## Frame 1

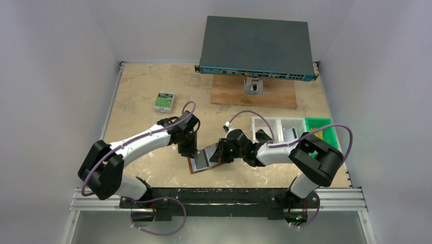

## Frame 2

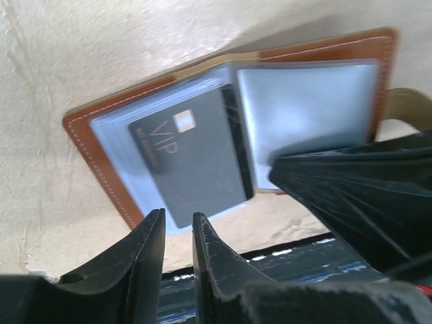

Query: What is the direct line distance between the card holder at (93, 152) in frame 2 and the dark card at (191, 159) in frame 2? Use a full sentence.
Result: The straight-line distance between the card holder at (93, 152) in frame 2 and the dark card at (191, 159) in frame 2 is 5.1 cm.
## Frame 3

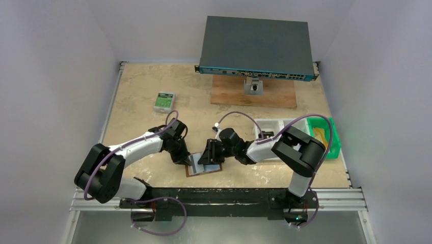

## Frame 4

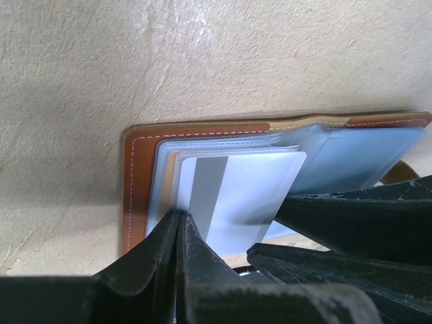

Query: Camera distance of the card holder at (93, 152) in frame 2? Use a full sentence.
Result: The camera's distance to the card holder at (93, 152) in frame 2 comes out to 15.4 cm.
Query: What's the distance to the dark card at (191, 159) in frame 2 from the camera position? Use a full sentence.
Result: The depth of the dark card at (191, 159) in frame 2 is 16.8 cm.
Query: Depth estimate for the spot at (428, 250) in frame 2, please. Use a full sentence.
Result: Relative to the camera, the spot at (428, 250) in frame 2 sits at a depth of 14.4 cm.
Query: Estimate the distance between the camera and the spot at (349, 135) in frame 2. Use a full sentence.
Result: In camera coordinates, the spot at (349, 135) in frame 2 has a depth of 16.7 cm.
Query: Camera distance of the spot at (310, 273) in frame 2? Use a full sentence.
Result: The camera is separated from the spot at (310, 273) in frame 2 by 32.6 cm.
